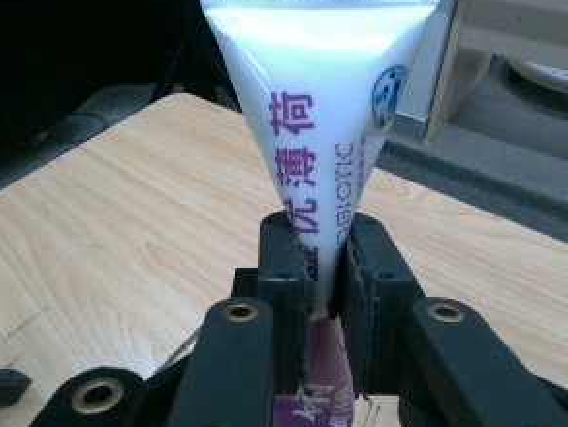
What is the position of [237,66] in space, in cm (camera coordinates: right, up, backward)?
(-0.8, 2.7, -7.7)

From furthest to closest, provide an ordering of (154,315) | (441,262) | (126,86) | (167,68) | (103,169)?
(126,86) > (167,68) > (103,169) > (441,262) > (154,315)

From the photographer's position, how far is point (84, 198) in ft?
1.195

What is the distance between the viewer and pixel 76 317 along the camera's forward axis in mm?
279

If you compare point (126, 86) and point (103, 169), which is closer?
point (103, 169)

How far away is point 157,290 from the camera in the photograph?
0.959ft

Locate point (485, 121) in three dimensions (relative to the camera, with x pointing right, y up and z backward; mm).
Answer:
(698, 319, -1465)

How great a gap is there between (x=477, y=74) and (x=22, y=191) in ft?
5.210

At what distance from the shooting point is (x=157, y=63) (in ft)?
5.597

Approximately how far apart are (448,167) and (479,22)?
412 mm

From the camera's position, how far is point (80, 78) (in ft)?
4.861

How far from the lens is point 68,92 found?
1.470 meters

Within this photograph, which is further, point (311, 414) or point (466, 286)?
point (466, 286)

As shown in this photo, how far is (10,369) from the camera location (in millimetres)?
231

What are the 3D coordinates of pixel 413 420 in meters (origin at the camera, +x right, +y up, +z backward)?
(0.022, -0.035, -0.070)

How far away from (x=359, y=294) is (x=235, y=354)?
3.1 cm

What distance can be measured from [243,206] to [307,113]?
277mm

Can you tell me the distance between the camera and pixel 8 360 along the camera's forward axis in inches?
10.17

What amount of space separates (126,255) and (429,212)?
239 mm

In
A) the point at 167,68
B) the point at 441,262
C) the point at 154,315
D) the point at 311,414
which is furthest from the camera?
the point at 167,68

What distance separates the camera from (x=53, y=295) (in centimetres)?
29.2

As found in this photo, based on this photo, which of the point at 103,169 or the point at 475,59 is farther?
the point at 475,59

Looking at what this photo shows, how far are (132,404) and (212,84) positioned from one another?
1.454 meters
